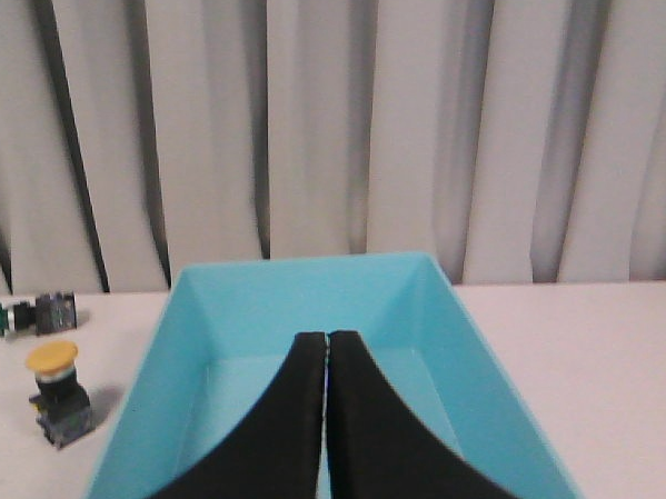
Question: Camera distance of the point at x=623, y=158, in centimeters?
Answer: It's about 61.4 centimeters away.

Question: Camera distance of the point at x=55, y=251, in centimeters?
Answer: It's about 66.8 centimeters away.

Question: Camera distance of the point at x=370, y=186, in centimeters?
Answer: It's about 63.0 centimeters away.

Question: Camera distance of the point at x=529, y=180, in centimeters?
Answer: It's about 62.8 centimeters away.

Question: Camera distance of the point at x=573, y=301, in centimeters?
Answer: It's about 65.1 centimeters away.

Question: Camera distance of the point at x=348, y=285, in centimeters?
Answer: It's about 52.4 centimeters away.

